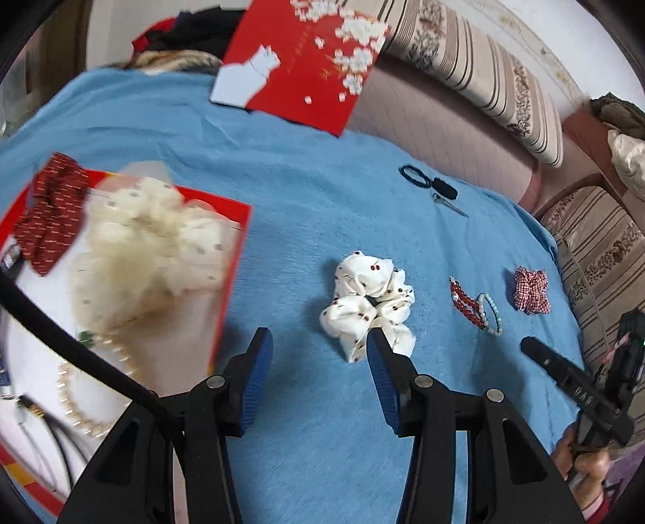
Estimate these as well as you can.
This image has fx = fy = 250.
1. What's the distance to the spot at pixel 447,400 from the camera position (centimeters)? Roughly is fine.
around 6 centimeters
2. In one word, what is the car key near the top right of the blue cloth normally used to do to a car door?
Unlock
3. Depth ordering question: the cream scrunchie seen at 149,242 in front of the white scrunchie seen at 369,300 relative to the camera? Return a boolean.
true
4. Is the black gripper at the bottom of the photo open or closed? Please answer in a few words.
It is open.
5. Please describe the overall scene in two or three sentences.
A blue cloth is spread over a piece of furniture with striped, patterned cushions, and scrunchies, beaded bracelets and keys lie on it. A red-edged tray or box on the left holds more accessories, and a red item decorated with white flowers and a white cat lies at the top. A black gripper reaches in from the bottom, while a hand holds another black device at the right.
